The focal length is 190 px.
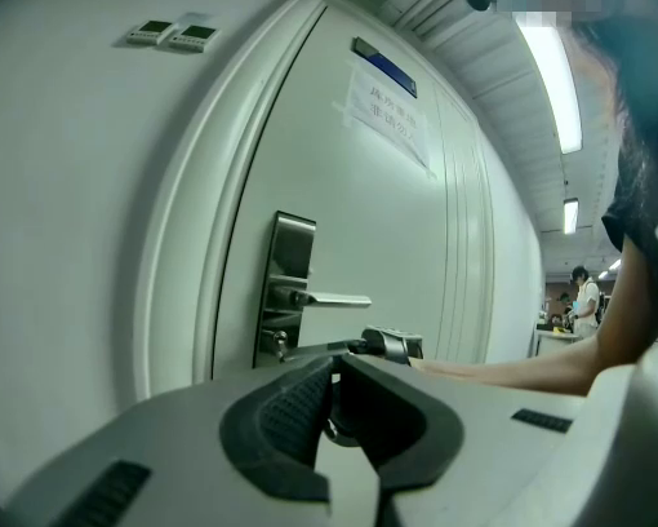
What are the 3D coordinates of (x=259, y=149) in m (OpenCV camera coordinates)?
(-0.114, -0.188, 0.285)

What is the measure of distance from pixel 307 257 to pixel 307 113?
0.945ft

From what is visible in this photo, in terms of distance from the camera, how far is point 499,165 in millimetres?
937

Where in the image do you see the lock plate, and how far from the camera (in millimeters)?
(290,271), 294 millimeters

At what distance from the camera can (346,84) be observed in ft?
1.23

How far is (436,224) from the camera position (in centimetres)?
50.6

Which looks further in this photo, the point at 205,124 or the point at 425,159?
the point at 425,159

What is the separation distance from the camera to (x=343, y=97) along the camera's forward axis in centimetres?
37.0

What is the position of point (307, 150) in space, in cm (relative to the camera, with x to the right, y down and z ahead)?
(-4.0, -20.6, 32.5)

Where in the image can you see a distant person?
[583, 296]

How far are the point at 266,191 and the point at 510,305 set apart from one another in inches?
49.31

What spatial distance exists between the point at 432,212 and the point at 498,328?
0.71m

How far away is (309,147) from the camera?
1.071 ft

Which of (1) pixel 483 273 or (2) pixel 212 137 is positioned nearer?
(2) pixel 212 137

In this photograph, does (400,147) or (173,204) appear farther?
(400,147)

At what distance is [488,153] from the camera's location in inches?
32.97

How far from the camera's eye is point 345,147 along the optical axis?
365 mm

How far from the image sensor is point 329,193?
1.129 ft

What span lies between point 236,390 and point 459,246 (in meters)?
0.70
